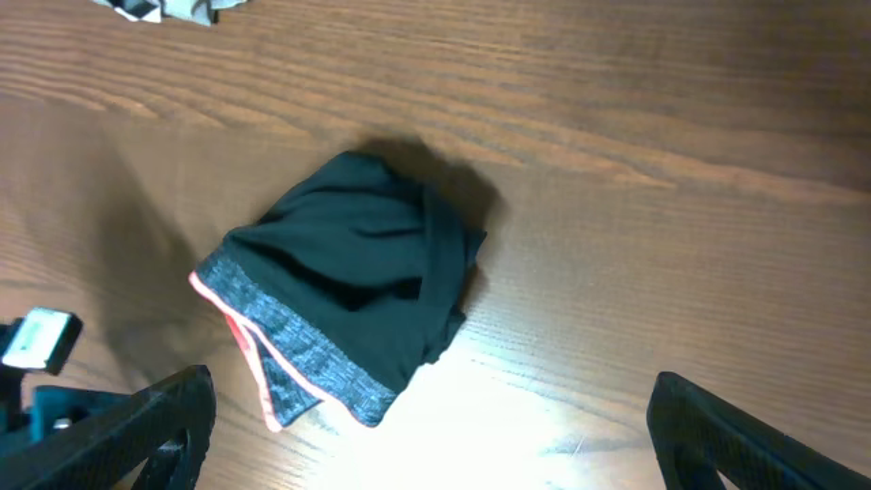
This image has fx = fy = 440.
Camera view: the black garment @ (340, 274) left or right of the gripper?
Relative to the end effector, the black garment @ (340, 274) falls on the left.
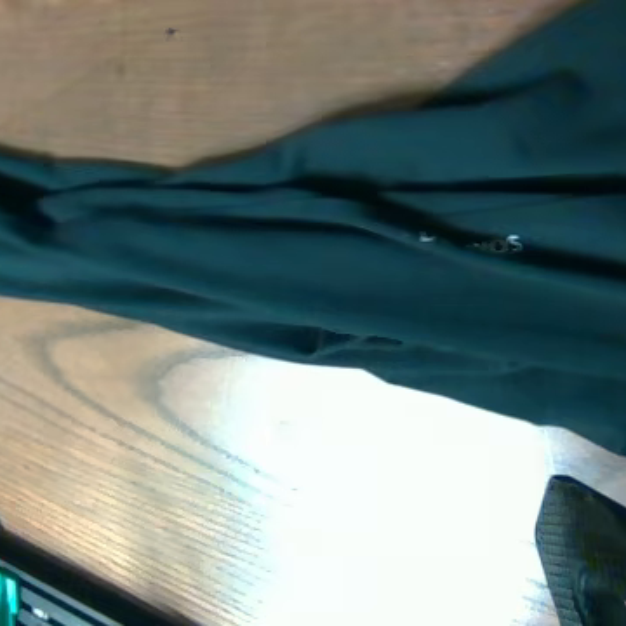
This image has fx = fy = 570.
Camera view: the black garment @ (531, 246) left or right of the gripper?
Relative to the end effector, the black garment @ (531, 246) falls on the right.
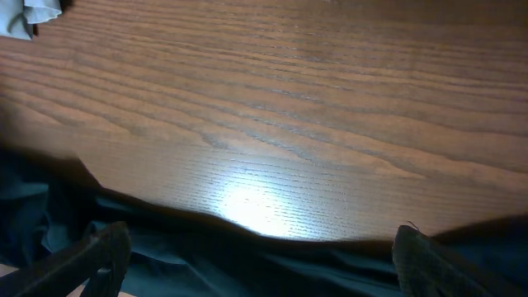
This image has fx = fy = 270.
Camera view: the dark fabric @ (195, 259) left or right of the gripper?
Relative to the end effector, the dark fabric @ (195, 259) falls on the left.
